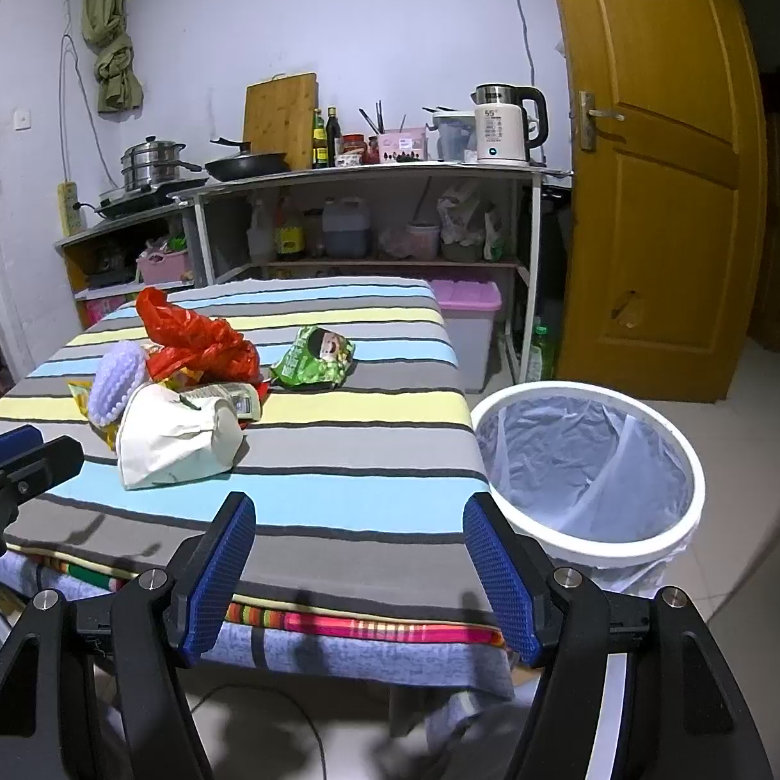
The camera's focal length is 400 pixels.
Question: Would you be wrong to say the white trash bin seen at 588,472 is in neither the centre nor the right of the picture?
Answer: Yes

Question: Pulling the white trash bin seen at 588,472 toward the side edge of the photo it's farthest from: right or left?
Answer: Left

